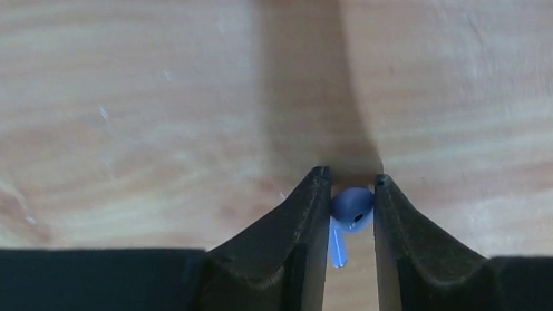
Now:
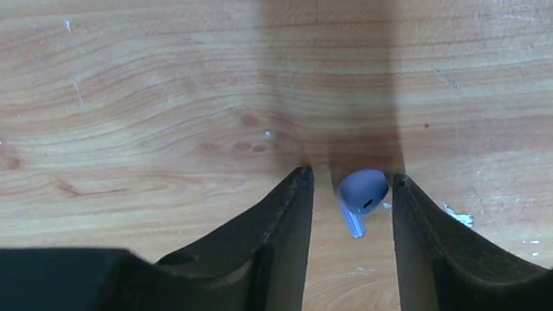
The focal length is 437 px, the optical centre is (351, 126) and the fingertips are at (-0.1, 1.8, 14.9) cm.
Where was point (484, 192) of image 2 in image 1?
[478, 233]
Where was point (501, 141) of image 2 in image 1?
[489, 188]
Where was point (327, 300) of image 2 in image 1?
out of view
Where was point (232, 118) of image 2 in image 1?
[249, 185]
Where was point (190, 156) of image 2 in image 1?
[211, 220]
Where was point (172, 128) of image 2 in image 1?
[195, 197]
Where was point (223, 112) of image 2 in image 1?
[242, 179]
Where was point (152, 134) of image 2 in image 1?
[176, 203]
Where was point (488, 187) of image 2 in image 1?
[482, 229]
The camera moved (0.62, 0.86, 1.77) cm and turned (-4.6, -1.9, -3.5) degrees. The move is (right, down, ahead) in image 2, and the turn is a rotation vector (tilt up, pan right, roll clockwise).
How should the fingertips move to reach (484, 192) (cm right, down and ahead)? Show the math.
Match in image 1: (478, 233)
Lens distortion: small, but the parallax is too slight for a reliable depth
Estimated depth ≈ 15.3 cm
Right of the camera = (x - centre x) × depth / focal length = (484 - 351) × 15.3 / 437 = 4.7 cm
Down from the camera = (y - centre y) × depth / focal length = (192 - 126) × 15.3 / 437 = 2.3 cm
From the fingertips = (right, down, depth) - fingertips = (4.7, 2.3, 15.3) - (-0.1, 1.8, 14.9) = (4.8, 0.5, 0.4) cm
Would closing now pinch that exact spot? maybe
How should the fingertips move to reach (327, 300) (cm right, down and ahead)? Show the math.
Match in image 1: out of view, so can't triangulate
Estimated depth ≈ 19.7 cm
Right of the camera = (x - centre x) × depth / focal length = (327 - 351) × 19.7 / 437 = -1.1 cm
Down from the camera = (y - centre y) × depth / focal length = (300 - 126) × 19.7 / 437 = 7.8 cm
From the fingertips = (right, down, depth) - fingertips = (-1.1, 7.8, 19.7) - (-0.1, 1.8, 14.9) = (-1.0, 6.0, 4.8) cm
Would closing now pinch that exact spot? no
